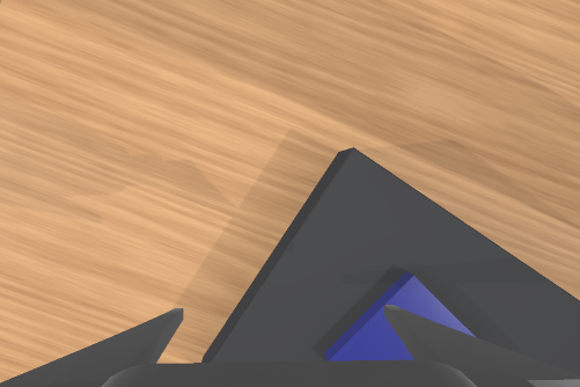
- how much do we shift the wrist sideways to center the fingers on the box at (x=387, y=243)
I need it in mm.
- 55 mm to the right
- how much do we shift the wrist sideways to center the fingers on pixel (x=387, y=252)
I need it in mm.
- 55 mm to the right
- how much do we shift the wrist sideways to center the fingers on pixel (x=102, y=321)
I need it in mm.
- 113 mm to the left
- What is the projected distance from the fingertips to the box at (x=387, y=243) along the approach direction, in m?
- 0.043 m
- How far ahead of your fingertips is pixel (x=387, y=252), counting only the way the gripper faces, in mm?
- 44 mm
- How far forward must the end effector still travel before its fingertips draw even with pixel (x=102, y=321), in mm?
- 75 mm
